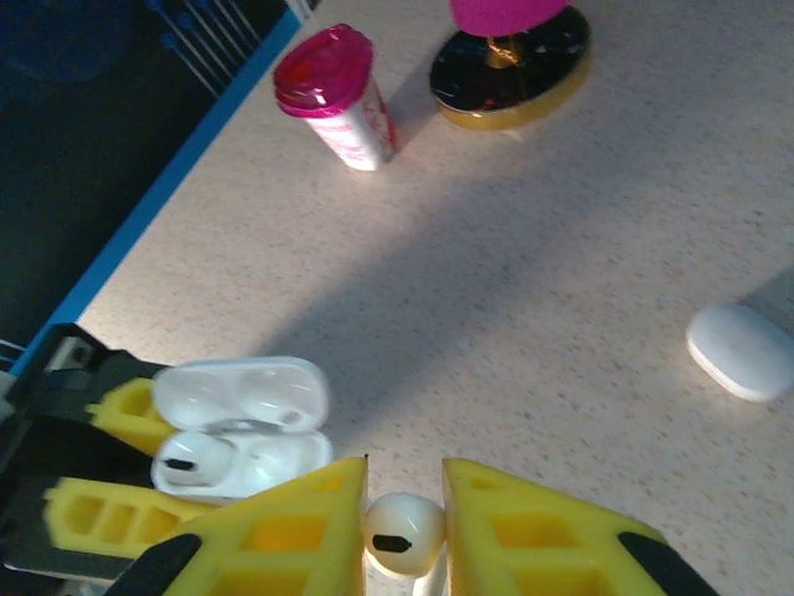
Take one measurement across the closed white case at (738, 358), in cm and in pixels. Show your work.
Real span ~ 4.5 cm
Endpoints: (720, 384), (767, 318)
Apparent span = sqrt((767 - 720)**2 + (384 - 318)**2) = 81 px
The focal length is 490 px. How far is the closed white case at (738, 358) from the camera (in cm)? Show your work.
Depth = focal length * real span / apparent span = 490 * 4.5 / 81 = 27.2 cm
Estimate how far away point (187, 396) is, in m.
0.151
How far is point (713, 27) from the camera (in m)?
0.407
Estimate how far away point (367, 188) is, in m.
0.485
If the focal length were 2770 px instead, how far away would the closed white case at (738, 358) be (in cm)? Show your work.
Depth = focal length * real span / apparent span = 2770 * 4.5 / 81 = 153.9 cm
